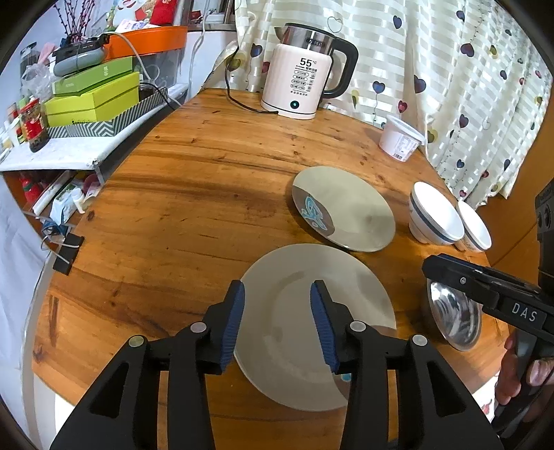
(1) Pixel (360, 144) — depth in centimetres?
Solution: roughly 45 centimetres
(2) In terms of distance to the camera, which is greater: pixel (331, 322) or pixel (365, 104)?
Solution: pixel (365, 104)
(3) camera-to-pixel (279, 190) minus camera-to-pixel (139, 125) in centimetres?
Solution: roughly -8 centimetres
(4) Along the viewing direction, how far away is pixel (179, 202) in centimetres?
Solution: roughly 23 centimetres
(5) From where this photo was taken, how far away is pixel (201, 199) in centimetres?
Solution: roughly 24 centimetres
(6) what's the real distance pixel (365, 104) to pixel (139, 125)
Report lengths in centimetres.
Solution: roughly 68 centimetres
